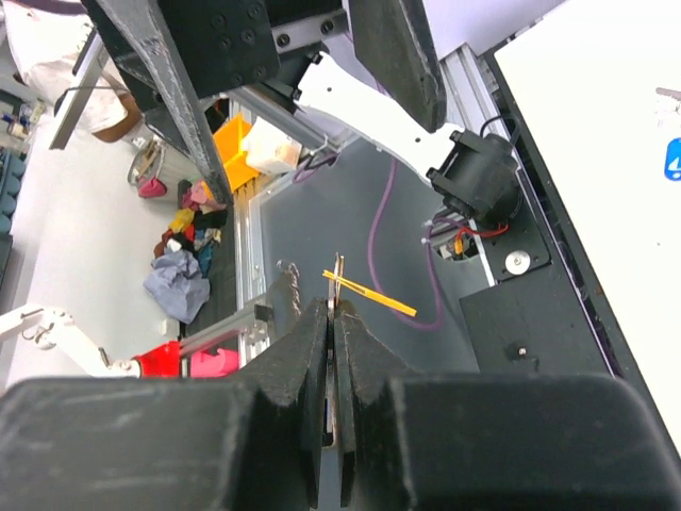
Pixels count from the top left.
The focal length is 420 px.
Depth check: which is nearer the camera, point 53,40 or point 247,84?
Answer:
I'd say point 247,84.
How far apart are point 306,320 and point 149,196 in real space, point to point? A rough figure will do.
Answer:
I'd say 278 cm.
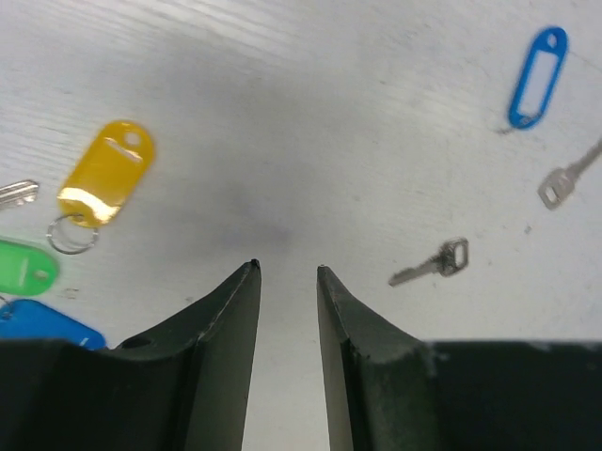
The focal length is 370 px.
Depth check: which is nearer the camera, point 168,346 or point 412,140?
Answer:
I'd say point 168,346.
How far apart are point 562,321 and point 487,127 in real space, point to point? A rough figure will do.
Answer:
I'd say 18 cm.
